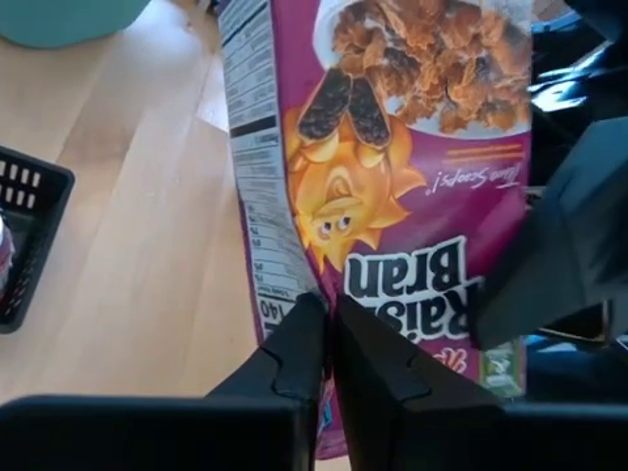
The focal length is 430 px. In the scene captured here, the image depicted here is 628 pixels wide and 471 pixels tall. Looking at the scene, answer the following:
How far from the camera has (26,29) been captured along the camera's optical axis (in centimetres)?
32.8

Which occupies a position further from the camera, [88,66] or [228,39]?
[88,66]

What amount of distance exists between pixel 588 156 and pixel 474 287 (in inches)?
1.97

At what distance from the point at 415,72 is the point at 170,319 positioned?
284 millimetres

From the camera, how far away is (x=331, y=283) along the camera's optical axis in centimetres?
10.4

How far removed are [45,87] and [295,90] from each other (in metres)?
0.349

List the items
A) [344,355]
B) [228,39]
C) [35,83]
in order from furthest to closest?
[35,83]
[228,39]
[344,355]

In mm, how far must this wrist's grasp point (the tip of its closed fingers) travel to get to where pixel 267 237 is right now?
24

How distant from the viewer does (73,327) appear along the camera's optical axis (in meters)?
0.284

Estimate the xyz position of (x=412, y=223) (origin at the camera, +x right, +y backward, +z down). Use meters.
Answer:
(0.025, -0.112, -0.003)

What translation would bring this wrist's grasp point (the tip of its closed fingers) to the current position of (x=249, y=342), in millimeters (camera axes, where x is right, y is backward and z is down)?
(-59, -254, 72)

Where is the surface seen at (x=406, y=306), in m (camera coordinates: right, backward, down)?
(0.024, -0.115, 0.019)

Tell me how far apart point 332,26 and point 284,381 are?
0.078 m

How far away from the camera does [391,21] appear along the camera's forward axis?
102 mm

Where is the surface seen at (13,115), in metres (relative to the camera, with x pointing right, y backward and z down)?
(-0.239, -0.319, -0.096)

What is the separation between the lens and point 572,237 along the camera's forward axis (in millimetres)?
118

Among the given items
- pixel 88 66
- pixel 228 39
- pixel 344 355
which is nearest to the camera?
pixel 344 355

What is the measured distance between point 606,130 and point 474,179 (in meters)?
0.046

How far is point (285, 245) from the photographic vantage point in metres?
0.106

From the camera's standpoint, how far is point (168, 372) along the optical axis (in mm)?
311

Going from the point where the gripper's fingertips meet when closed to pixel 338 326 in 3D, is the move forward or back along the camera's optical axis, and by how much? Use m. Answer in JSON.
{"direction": "back", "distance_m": 0.019}

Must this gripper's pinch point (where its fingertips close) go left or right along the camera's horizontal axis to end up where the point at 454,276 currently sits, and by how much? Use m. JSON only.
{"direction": "right", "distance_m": 0.036}

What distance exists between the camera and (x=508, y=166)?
11.9cm

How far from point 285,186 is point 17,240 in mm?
272

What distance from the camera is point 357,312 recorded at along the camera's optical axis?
0.093m

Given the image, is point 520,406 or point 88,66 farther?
point 88,66

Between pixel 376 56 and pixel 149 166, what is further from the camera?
pixel 149 166
